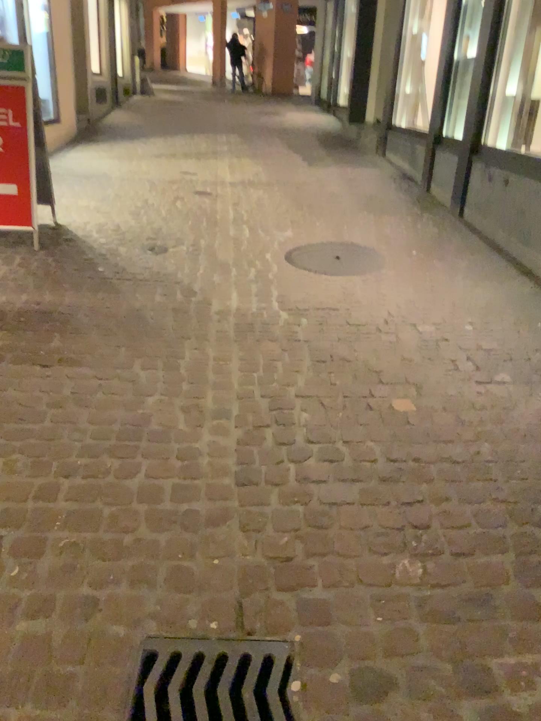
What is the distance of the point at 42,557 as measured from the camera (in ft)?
5.33

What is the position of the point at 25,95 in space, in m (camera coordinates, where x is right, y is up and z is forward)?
(-1.49, 1.57, 3.64)

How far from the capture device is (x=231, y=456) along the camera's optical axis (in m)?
2.10

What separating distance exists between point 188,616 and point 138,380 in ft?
3.88

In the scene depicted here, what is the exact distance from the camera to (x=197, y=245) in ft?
13.9

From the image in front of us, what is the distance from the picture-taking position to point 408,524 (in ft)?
5.90

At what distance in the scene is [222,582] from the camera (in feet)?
5.30

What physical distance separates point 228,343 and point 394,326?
879 millimetres

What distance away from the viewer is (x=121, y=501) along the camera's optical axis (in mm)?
1851

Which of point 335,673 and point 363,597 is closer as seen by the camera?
point 335,673

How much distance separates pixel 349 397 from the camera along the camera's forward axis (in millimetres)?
2451

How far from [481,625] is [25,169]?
11.7 ft

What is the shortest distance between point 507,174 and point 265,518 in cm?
359

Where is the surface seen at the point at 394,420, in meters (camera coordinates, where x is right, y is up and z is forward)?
(0.48, -0.26, 2.31)

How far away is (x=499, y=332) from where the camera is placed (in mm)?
3066

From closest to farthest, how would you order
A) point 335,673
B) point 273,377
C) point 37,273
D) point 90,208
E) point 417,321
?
point 335,673, point 273,377, point 417,321, point 37,273, point 90,208

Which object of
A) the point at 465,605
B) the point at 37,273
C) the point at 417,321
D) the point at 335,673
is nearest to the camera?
the point at 335,673

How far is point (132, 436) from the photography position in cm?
215

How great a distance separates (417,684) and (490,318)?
7.45 ft

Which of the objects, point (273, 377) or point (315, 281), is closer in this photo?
point (273, 377)

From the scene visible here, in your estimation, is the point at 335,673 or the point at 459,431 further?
the point at 459,431

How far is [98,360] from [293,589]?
4.73 ft

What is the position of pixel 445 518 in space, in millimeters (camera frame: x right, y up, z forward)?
(536, -505, 1822)
